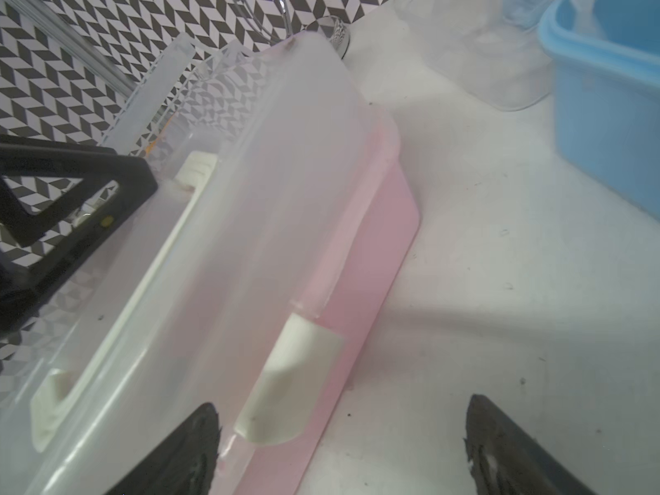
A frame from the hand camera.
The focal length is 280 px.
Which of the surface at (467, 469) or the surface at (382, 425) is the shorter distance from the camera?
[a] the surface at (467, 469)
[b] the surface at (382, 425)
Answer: [a]
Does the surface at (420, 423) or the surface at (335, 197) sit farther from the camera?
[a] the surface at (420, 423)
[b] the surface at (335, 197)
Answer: [a]
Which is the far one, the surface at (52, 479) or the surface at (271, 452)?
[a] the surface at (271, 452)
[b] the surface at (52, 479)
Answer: [a]
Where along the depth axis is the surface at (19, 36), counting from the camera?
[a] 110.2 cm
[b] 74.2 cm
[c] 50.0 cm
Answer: [c]
